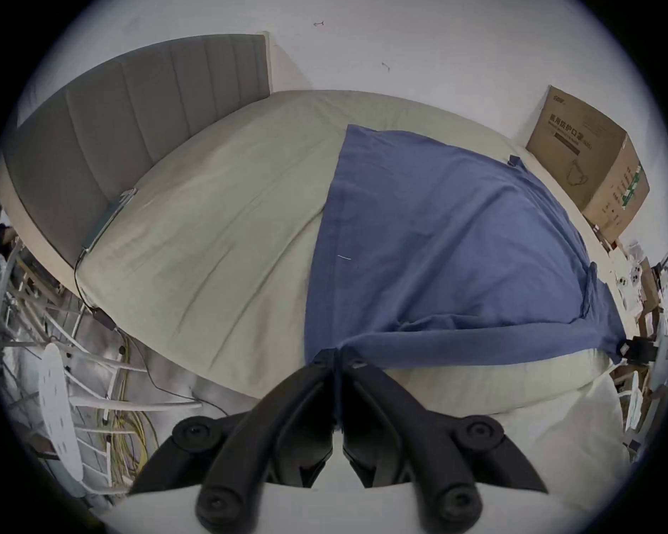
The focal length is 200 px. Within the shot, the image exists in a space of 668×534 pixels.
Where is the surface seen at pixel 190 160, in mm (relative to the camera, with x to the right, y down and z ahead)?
(-303, -223, 315)

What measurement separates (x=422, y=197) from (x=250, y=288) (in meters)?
0.234

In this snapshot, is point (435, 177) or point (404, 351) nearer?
point (404, 351)

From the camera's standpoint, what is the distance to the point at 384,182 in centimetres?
25.5

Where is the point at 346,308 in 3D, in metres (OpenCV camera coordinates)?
(0.010, 0.032, 0.152)

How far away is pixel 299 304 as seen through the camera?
15.5cm

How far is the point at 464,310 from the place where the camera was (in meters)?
0.154

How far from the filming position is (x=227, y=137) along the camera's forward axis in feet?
1.213

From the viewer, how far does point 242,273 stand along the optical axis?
16.8 cm

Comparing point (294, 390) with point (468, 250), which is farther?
point (468, 250)

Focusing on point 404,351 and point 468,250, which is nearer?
point 404,351

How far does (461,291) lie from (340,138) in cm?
34.1

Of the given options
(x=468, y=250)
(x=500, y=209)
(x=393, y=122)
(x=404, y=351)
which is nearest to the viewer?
(x=404, y=351)

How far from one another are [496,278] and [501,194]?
23.6 cm

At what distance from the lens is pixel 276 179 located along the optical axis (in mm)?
252

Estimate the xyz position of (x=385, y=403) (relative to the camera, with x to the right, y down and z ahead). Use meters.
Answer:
(0.019, 0.050, 0.061)

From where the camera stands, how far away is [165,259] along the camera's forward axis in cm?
17.6

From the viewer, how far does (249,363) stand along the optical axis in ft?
0.418

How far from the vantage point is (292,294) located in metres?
0.159

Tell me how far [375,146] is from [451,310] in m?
0.313

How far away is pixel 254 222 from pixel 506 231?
0.333 m

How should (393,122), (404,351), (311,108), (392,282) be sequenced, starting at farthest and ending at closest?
(311,108) > (393,122) > (392,282) > (404,351)

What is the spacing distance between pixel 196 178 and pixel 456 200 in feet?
1.347
